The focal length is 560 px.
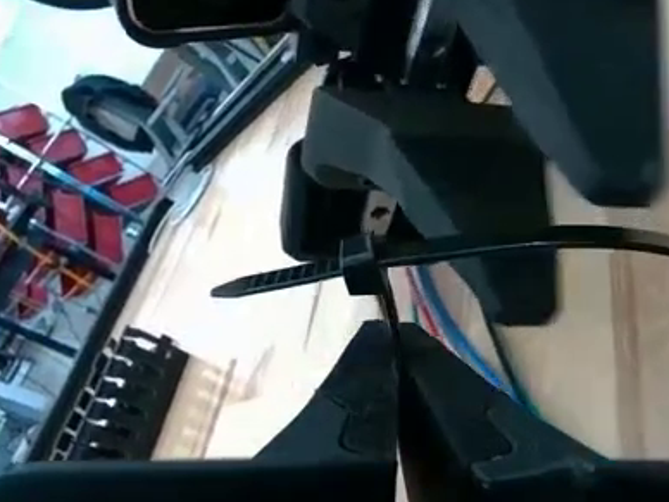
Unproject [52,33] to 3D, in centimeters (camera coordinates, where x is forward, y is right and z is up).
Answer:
(354.4, -177.2, 136.8)

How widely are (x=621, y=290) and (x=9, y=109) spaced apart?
422.2 cm

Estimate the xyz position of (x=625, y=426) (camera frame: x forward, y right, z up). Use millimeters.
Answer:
(129, 69, -41)

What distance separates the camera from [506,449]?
2.35 inches

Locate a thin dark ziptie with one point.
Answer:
(657,245)

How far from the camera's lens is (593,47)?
0.080 m

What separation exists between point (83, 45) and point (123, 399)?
3825 mm

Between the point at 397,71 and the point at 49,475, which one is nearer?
the point at 49,475

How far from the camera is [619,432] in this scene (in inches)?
5.06

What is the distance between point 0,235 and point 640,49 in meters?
3.324

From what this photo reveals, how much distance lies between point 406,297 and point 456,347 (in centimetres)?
4.0

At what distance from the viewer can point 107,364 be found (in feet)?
1.199

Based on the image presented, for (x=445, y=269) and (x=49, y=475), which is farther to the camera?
(x=445, y=269)

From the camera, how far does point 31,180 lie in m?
3.679

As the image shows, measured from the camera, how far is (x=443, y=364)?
8.3 centimetres

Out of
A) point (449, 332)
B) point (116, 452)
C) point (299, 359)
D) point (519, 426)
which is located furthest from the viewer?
point (116, 452)

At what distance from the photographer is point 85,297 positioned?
349.6 centimetres

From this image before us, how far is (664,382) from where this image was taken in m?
0.126
